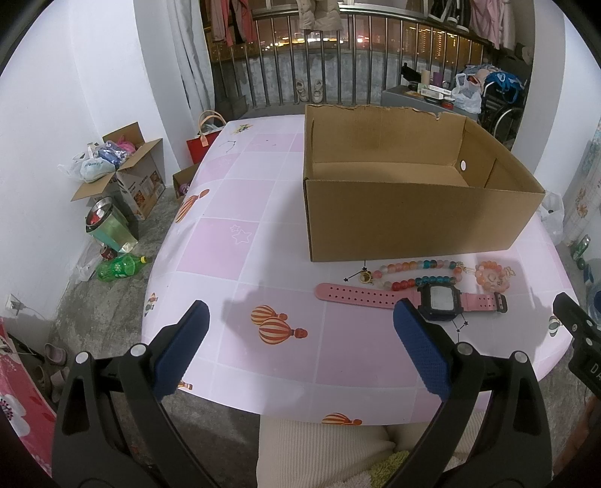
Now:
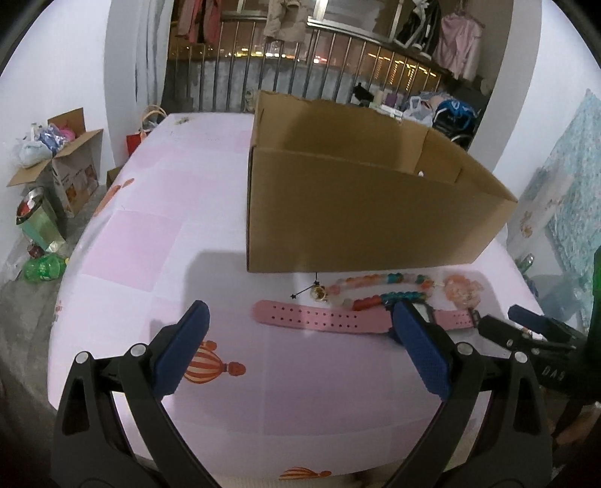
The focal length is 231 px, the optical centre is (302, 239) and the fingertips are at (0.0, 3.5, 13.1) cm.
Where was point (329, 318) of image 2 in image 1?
[372, 297]
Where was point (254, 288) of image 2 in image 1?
[317, 273]
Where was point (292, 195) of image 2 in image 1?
[337, 208]
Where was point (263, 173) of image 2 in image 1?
[316, 196]
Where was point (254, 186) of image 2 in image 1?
[310, 205]
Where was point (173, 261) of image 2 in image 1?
[253, 255]
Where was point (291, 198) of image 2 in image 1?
[337, 209]
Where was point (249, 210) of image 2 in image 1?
[308, 219]
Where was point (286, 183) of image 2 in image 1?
[332, 200]
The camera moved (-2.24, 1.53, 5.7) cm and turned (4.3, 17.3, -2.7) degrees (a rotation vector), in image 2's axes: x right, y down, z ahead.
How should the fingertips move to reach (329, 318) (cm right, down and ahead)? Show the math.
In image 1: (372, 297)
Lens distortion: too large to triangulate
Depth ≈ 17.9 cm
Right of the camera ≈ 2.3 cm
Down from the camera ≈ 6.4 cm
Offset = (right, down, depth) - fingertips = (2.3, 6.4, 17.9) - (0.0, 3.5, 13.1) = (2.3, 2.9, 4.8) cm
Between the fingers? no
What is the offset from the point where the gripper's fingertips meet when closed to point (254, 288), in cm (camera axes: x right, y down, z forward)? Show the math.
In image 1: (317, 273)
Lens distortion: too large to triangulate
Depth ≈ 18.9 cm
Right of the camera = (x - centre x) · depth / focal length = (254 - 302) · 18.9 / 231 = -3.9 cm
Down from the camera = (y - centre y) · depth / focal length = (288 - 239) · 18.9 / 231 = 4.0 cm
Offset = (right, down, depth) - fingertips = (-3.9, 4.0, 18.9) - (0.0, 3.5, 13.1) = (-3.9, 0.5, 5.8) cm
Between the fingers? no
